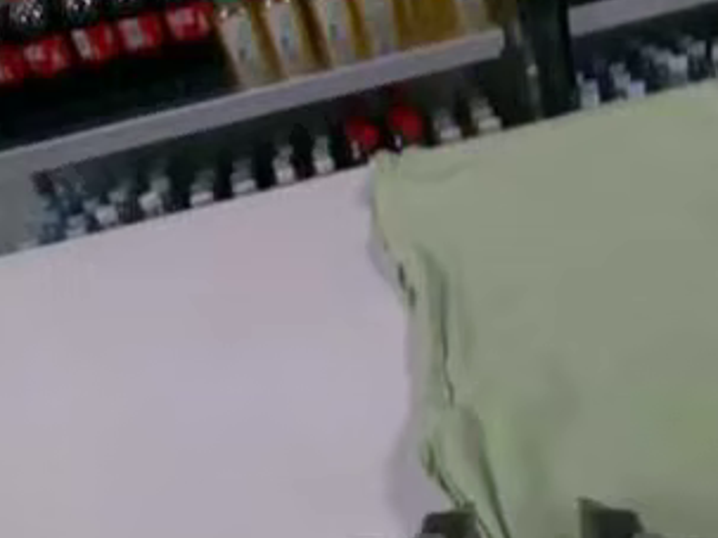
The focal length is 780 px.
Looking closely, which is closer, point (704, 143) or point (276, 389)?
point (276, 389)

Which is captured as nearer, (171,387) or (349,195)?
(171,387)

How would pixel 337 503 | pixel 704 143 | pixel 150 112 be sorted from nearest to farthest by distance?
pixel 337 503
pixel 704 143
pixel 150 112

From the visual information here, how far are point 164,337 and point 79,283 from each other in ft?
0.420

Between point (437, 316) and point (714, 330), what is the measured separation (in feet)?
0.456

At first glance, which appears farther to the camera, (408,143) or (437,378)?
(408,143)

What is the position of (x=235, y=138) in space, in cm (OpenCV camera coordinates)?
(-22.5, -24.2, 155.2)

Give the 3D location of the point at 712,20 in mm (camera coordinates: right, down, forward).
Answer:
(689, -488, 1483)

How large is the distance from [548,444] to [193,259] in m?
0.324

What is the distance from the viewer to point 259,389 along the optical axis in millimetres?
409

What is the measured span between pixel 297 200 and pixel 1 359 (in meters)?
0.224

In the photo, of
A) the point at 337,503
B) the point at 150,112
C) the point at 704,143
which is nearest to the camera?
the point at 337,503

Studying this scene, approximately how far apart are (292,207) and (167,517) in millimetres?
298

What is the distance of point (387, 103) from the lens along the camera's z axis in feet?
4.842

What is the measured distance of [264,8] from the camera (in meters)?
1.264

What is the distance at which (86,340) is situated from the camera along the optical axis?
0.504m

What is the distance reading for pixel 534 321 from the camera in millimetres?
388

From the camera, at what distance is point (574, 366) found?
0.348 meters

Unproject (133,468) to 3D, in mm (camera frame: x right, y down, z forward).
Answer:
(-105, 95, 383)

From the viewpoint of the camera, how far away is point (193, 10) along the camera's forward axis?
126.2 cm

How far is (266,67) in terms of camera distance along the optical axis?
4.242ft

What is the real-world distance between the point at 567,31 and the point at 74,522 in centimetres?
106.2

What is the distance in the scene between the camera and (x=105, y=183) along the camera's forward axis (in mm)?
1556
